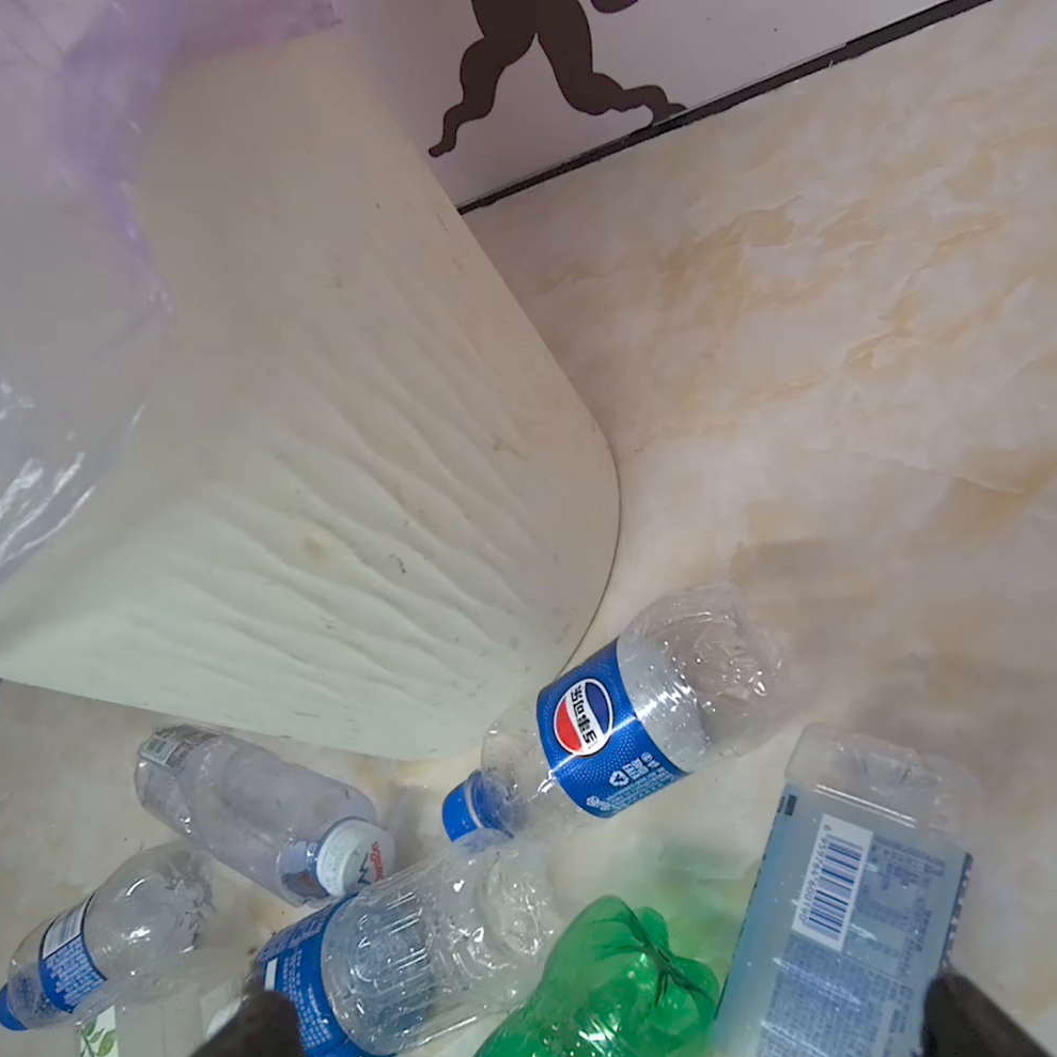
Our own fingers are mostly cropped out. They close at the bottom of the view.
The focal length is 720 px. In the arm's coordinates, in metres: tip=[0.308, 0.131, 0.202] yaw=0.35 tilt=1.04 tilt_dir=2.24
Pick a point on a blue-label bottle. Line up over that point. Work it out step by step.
Blue-label bottle: pixel (614, 724)
Going straight down, the gripper lands at: (830, 1016)
Offset right in the picture ≈ -0.063 m
Offset up in the picture ≈ 0.088 m
Picture right, in the arm's axes = (cos(yaw), sin(yaw)) = (cos(0.35), sin(0.35)) = (0.939, 0.343)
Picture up, in the arm's axes = (-sin(yaw), cos(yaw)) = (-0.343, 0.939)
Move = offset right × picture right + offset up × picture up = -0.063 × (0.939, 0.343) + 0.088 × (-0.343, 0.939) = (-0.089, 0.061) m
Target = tip + move = (0.308, 0.131) + (-0.089, 0.061) = (0.219, 0.192) m
Length of the move = √((-0.089)² + 0.061²) = 0.108 m
Lined up to begin with (within 0.02 m)? 0.108 ≥ 0.02, so no
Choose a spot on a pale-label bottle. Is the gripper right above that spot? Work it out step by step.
Pale-label bottle: pixel (833, 943)
Going straight down, the gripper lands at: (830, 1016)
Offset right in the picture ≈ 0.004 m
Offset up in the picture ≈ 0.017 m
Picture right, in the arm's axes = (cos(yaw), sin(yaw)) = (cos(0.35), sin(0.35)) = (0.939, 0.343)
Picture up, in the arm's axes = (-sin(yaw), cos(yaw)) = (-0.343, 0.939)
Move = offset right × picture right + offset up × picture up = 0.004 × (0.939, 0.343) + 0.017 × (-0.343, 0.939) = (-0.002, 0.017) m
Target = tip + move = (0.308, 0.131) + (-0.002, 0.017) = (0.306, 0.148) m
Length of the move = √((-0.002)² + 0.017²) = 0.017 m
Lined up (within 0.02 m)? 0.017 < 0.02, so yes
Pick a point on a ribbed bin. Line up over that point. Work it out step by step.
Ribbed bin: pixel (336, 446)
Going straight down, the gripper lands at: (830, 1016)
Offset right in the picture ≈ -0.097 m
Offset up in the picture ≈ 0.141 m
Picture right, in the arm's axes = (cos(yaw), sin(yaw)) = (cos(0.35), sin(0.35)) = (0.939, 0.343)
Picture up, in the arm's axes = (-sin(yaw), cos(yaw)) = (-0.343, 0.939)
Move = offset right × picture right + offset up × picture up = -0.097 × (0.939, 0.343) + 0.141 × (-0.343, 0.939) = (-0.139, 0.099) m
Target = tip + move = (0.308, 0.131) + (-0.139, 0.099) = (0.169, 0.230) m
Length of the move = √((-0.139)² + 0.099²) = 0.171 m
Lined up to begin with (within 0.02 m)? 0.171 ≥ 0.02, so no
